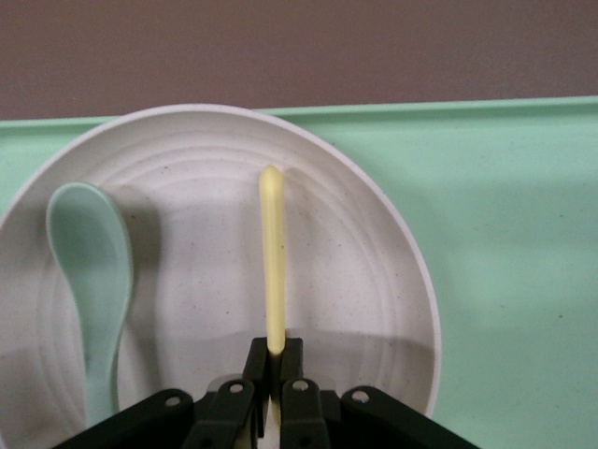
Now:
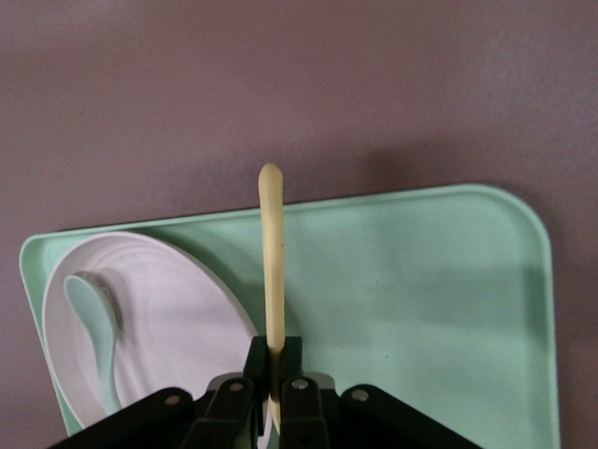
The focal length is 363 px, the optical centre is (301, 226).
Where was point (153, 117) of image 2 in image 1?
out of view
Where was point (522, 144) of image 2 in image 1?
out of view
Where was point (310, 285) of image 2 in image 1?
[474, 218]
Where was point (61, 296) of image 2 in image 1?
[27, 229]
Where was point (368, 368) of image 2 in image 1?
[539, 329]
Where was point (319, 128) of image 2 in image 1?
[513, 18]
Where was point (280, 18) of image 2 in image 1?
out of view
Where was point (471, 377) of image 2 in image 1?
out of view
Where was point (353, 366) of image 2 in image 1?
[519, 328]
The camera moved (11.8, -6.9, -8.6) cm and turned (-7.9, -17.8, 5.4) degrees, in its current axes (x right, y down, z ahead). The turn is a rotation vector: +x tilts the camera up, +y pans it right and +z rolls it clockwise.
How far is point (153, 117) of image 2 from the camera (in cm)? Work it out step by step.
Same point in image 1: out of view, so can't triangulate
Depth by eye ≈ 23.6 cm
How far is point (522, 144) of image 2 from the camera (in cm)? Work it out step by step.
Same point in image 1: out of view, so can't triangulate
Depth by eye ≈ 16.4 cm
